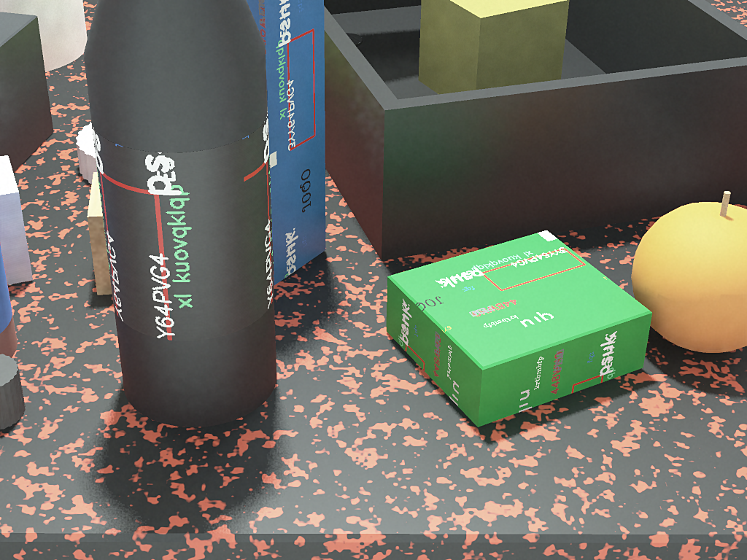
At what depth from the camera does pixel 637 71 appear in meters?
0.56

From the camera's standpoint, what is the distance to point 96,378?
48.6 centimetres

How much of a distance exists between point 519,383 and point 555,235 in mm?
138

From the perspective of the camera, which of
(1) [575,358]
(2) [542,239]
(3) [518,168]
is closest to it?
(1) [575,358]

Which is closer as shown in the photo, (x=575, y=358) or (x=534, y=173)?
(x=575, y=358)

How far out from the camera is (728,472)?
1.460 feet

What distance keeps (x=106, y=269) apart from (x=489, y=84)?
0.25 m

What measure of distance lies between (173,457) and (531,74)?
0.34 metres

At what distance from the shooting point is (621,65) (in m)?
0.71

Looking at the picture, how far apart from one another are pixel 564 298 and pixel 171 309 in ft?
0.51

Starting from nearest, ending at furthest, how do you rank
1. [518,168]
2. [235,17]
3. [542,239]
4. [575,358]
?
[235,17]
[575,358]
[542,239]
[518,168]

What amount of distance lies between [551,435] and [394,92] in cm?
30.1

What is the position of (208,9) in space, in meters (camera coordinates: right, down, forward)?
(-0.052, -0.085, 0.385)

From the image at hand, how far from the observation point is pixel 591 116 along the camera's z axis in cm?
55.5

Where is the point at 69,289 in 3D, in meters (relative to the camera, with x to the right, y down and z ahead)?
(-0.132, 0.004, 0.538)

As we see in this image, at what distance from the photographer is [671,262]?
0.48 metres

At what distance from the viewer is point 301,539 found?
416 mm

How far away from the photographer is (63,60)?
29.02 inches

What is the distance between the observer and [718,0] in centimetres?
84.8

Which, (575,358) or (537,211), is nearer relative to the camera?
(575,358)

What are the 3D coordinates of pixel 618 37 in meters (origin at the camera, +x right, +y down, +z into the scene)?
(0.142, -0.140, 0.712)

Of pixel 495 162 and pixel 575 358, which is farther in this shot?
pixel 495 162

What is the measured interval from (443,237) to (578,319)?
10.7 centimetres
